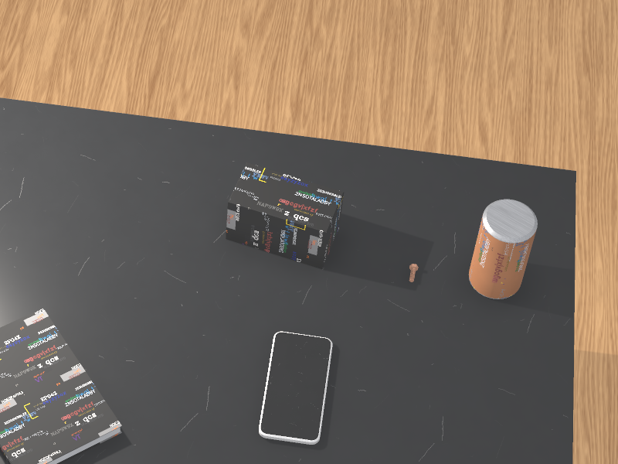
Query: What's the distance to the phone at (296, 388) from the camera position? Tell me briefly.
Result: About 6.7 ft from the camera.
Query: Say the depth of pixel (531, 442). Tell me briefly.
Result: Estimated at 6.7 ft.
Query: the depth at the can at (502, 248)? Tell me briefly.
Result: Around 6.8 ft.
Query: How far from pixel (531, 442) is the phone at (296, 388)? Tell me briefly.
Result: Close to 0.9 ft.
